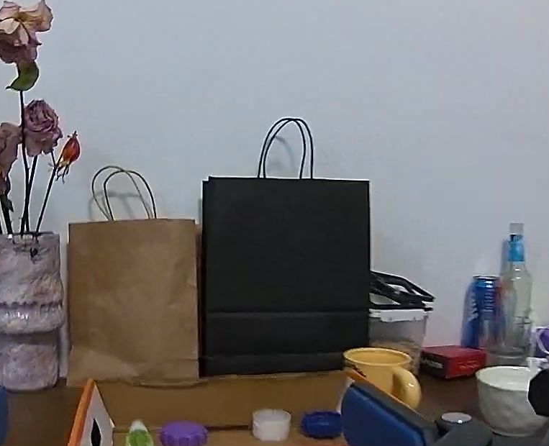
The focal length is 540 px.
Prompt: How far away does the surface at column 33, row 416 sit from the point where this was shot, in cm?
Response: ~62.2 cm.

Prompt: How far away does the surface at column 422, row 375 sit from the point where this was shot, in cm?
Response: ~89.4 cm.

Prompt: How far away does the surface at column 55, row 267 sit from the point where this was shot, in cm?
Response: ~76.8 cm.

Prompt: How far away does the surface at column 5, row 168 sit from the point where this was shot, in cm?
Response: ~65.3 cm.

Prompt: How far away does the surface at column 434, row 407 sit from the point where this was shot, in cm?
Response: ~72.6 cm.

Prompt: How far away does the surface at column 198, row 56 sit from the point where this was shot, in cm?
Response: ~89.0 cm.

